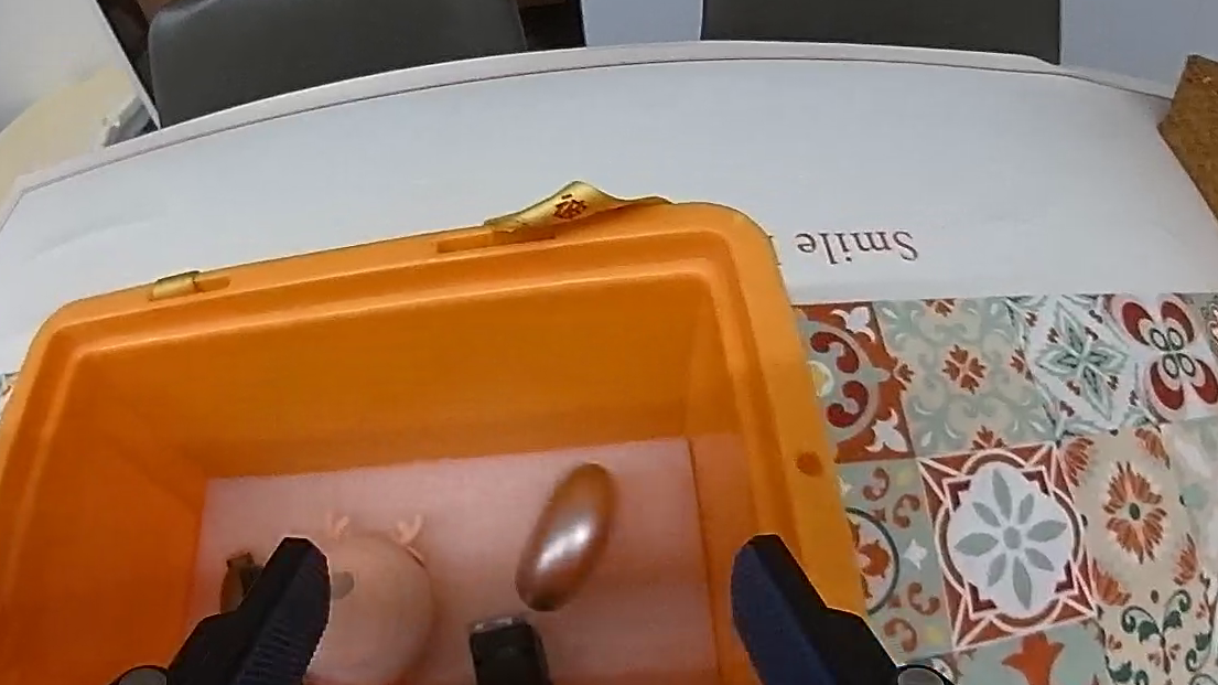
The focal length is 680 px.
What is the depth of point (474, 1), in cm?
53.2
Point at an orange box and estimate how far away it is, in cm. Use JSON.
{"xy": [410, 318], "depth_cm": 23.7}
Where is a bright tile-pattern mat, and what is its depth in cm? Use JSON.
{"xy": [1049, 494], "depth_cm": 27.7}
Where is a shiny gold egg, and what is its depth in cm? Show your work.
Position in the image: (570, 538)
Endpoints: (532, 609), (603, 467)
Apparent size = √((603 − 532)² + (609 − 467)²) = 159 px
True size ≈ 6.5 cm
Distance = focal length × true size ÷ apparent size = 680 × 6.5 ÷ 159 = 27.8 cm
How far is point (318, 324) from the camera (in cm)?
23.9
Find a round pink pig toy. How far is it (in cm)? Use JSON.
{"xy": [377, 627], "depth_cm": 25.6}
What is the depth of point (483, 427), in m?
0.30
